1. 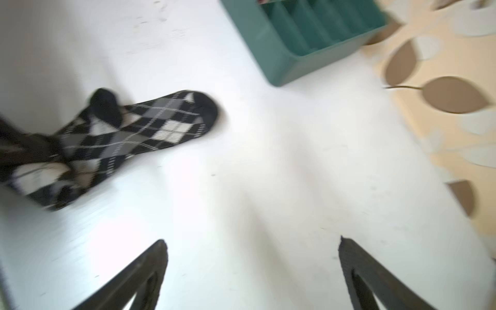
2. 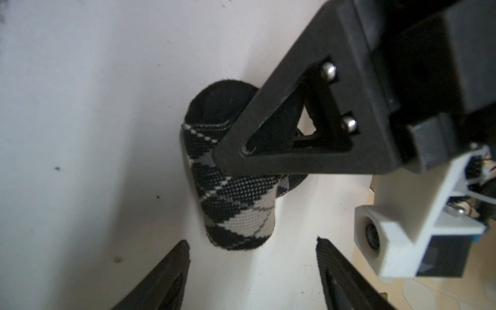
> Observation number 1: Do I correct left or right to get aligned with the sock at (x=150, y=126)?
Going by the photo, left.
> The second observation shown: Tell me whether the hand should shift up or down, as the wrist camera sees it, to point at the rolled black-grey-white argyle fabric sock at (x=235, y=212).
That's a move up.
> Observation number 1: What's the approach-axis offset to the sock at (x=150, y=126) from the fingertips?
169 millimetres forward.
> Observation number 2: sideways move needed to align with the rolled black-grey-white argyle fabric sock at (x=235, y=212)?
For the rolled black-grey-white argyle fabric sock at (x=235, y=212): 8 millimetres to the left.
